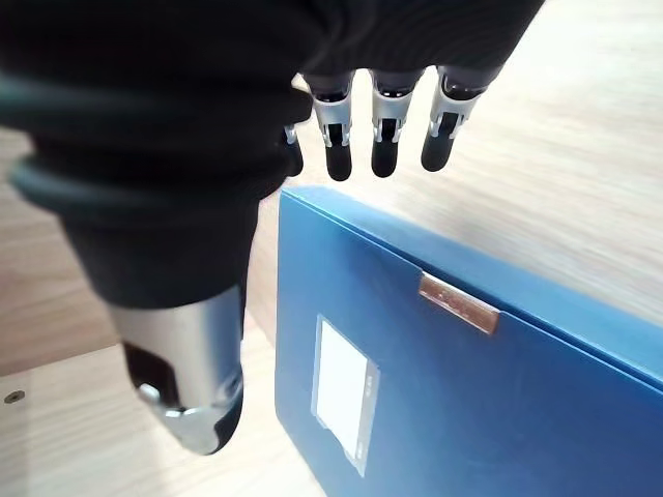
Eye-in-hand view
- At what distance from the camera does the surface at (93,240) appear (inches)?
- 2.6 inches.
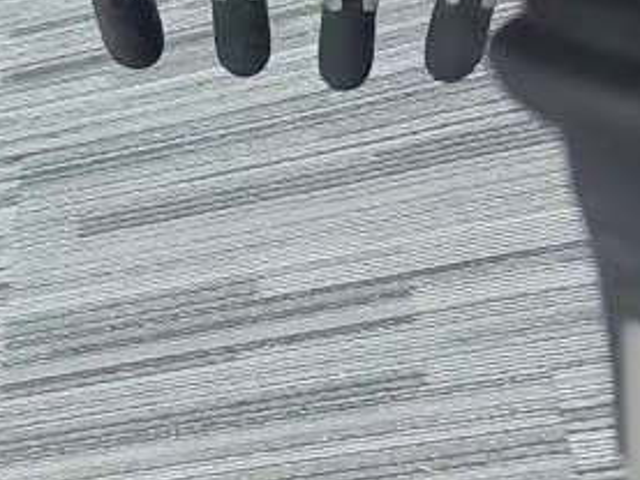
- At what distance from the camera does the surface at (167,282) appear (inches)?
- 23.9 inches.
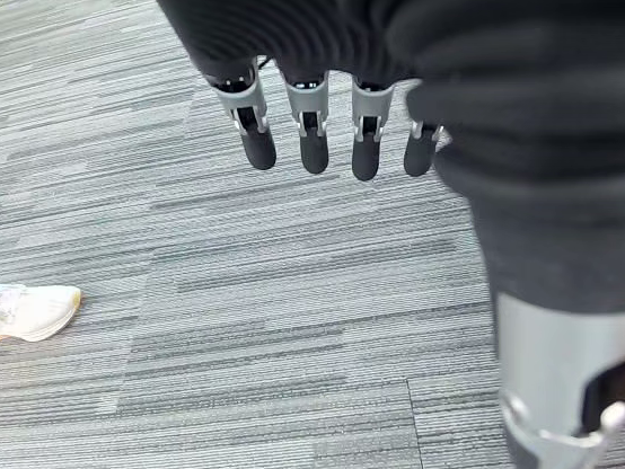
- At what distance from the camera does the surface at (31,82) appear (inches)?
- 42.9 inches.
